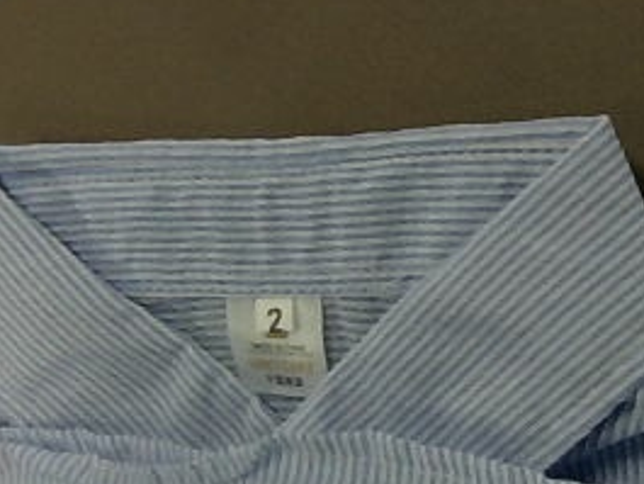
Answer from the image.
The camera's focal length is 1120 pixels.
The camera sees the point at [562, 132] at a depth of 233 mm.
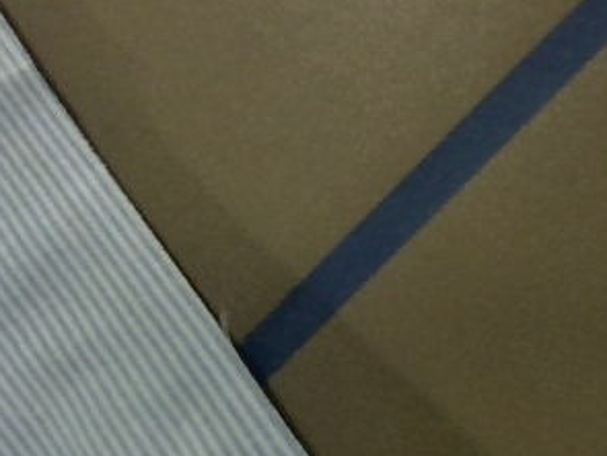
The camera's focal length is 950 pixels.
The camera sees the point at [480, 194] at a depth of 183 mm.
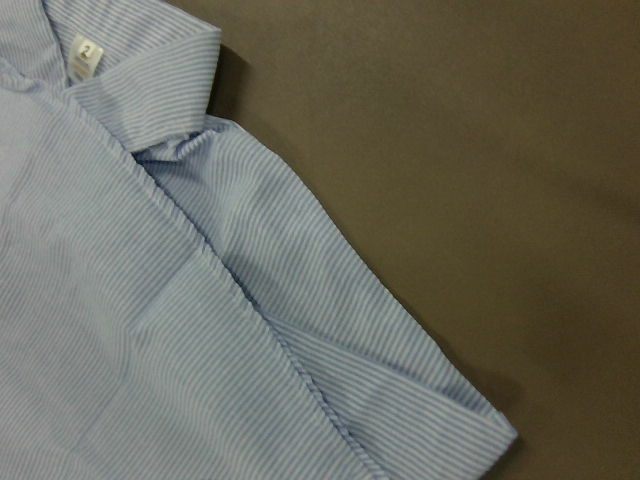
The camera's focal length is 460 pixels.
The camera sees the point at [493, 282] at a depth of 174 mm.
